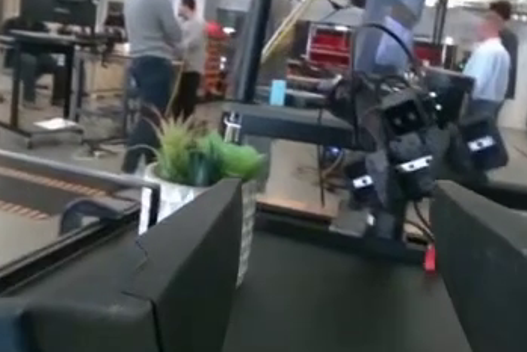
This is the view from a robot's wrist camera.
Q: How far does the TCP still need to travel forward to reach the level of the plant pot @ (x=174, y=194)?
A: 14.2 in.
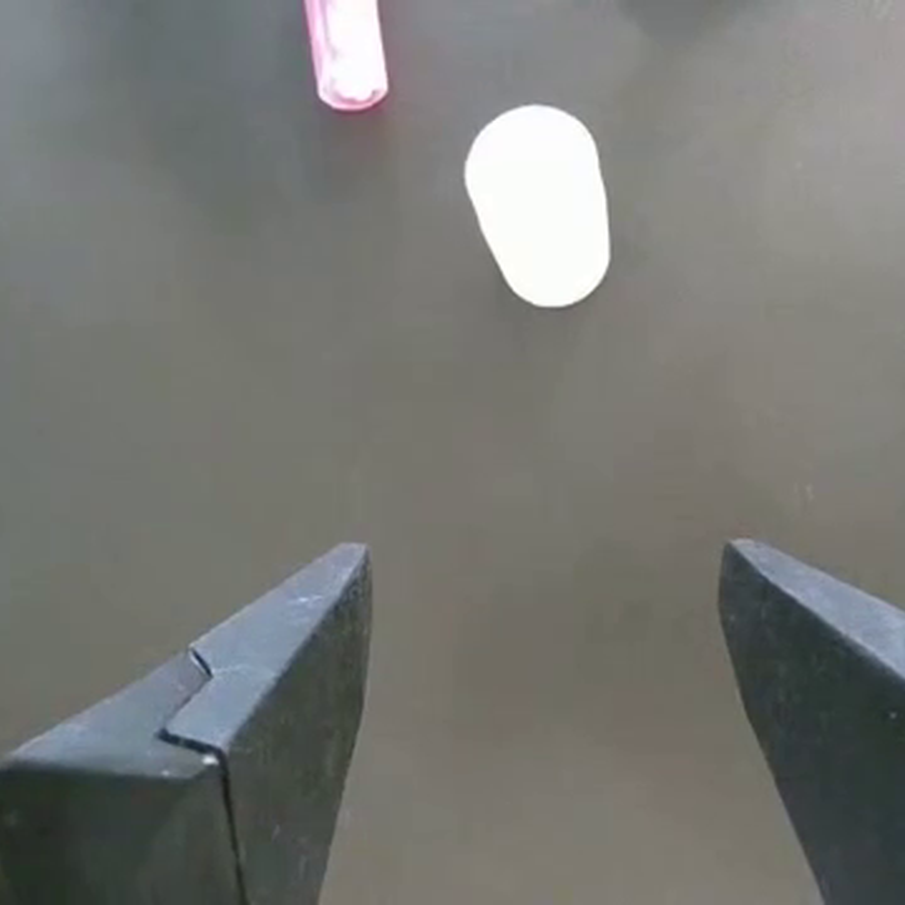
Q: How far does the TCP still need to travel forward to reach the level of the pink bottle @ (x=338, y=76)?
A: 7.4 in.
